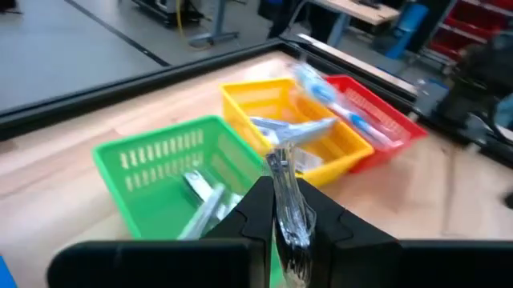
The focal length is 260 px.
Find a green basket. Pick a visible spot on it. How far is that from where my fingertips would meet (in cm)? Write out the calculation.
Where the fingertips would meet: at (282, 191), depth ≈ 11.0 cm
Green basket: at (143, 161), depth ≈ 21.9 cm
Ahead = object depth − fingertip depth = 21.9 − 11.0 = 10.9 cm
Right of the fingertips ≈ -10.8 cm
Down from the fingertips ≈ -0.6 cm
Total distance = √(ahead² + right² + down²) = √(10.9² + (-10.8)² + (-0.6)²) = 15.4 cm
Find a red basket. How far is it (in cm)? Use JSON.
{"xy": [365, 100], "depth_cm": 39.4}
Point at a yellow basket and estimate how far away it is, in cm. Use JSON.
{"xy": [269, 99], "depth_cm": 34.7}
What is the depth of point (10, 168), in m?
0.22
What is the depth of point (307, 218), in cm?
7.7
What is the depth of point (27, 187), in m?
0.21
